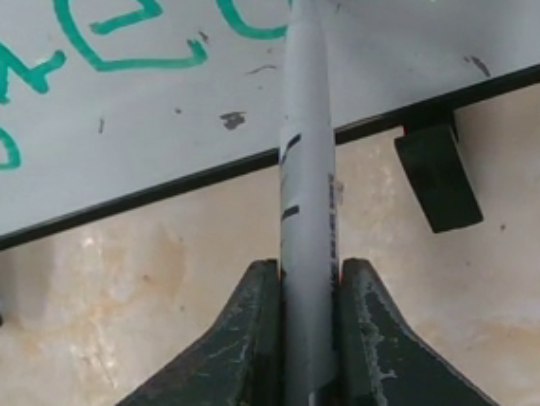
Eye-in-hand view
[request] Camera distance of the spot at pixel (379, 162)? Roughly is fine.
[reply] 0.22 m.
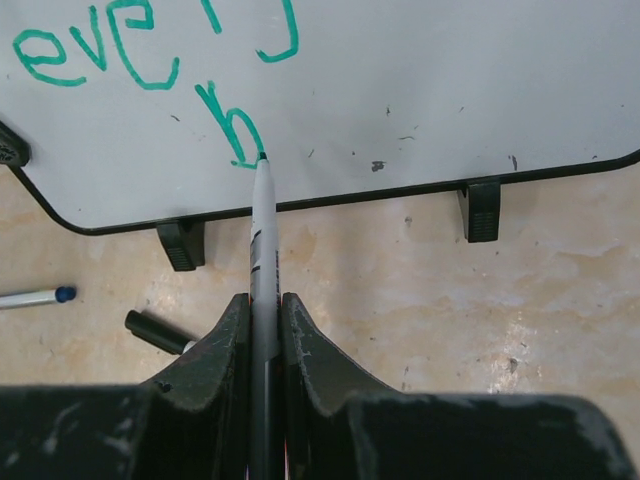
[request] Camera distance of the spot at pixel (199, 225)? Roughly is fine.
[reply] 0.24 m.
